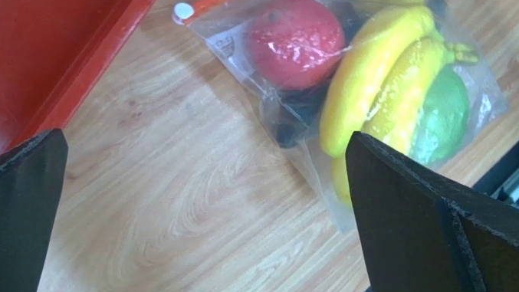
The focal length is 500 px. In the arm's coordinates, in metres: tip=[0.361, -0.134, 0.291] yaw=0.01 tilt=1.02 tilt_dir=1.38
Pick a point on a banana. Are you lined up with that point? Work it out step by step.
Banana: pixel (397, 25)
Spot straight below the gripper: (105, 136)
Error right in the image ≈ 0.218 m
Error up in the image ≈ 0.091 m
Image right, in the arm's axes = (cos(yaw), sin(yaw)) = (cos(0.01), sin(0.01)) = (1.000, 0.010)
Image up, in the arm's axes = (-sin(yaw), cos(yaw)) = (-0.010, 1.000)
Move = error right * image right + error up * image up = 0.218 * (1.000, 0.010) + 0.091 * (-0.010, 1.000) = (0.217, 0.093) m
New position = tip + move = (0.361, -0.134) + (0.217, 0.093) = (0.578, -0.041) m
Length of the move = sqrt(0.217^2 + 0.093^2) = 0.236 m
Lined up (within 0.02 m)? 0.236 >= 0.02, so no
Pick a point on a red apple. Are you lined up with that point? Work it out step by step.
Red apple: pixel (295, 34)
Spot straight below the gripper: (105, 136)
Error right in the image ≈ 0.140 m
Error up in the image ≈ 0.083 m
Image right, in the arm's axes = (cos(yaw), sin(yaw)) = (cos(0.01), sin(0.01)) = (1.000, 0.010)
Image up, in the arm's axes = (-sin(yaw), cos(yaw)) = (-0.010, 1.000)
Move = error right * image right + error up * image up = 0.140 * (1.000, 0.010) + 0.083 * (-0.010, 1.000) = (0.139, 0.084) m
New position = tip + move = (0.361, -0.134) + (0.139, 0.084) = (0.500, -0.050) m
Length of the move = sqrt(0.139^2 + 0.084^2) = 0.162 m
Lined up (within 0.02 m)? 0.162 >= 0.02, so no
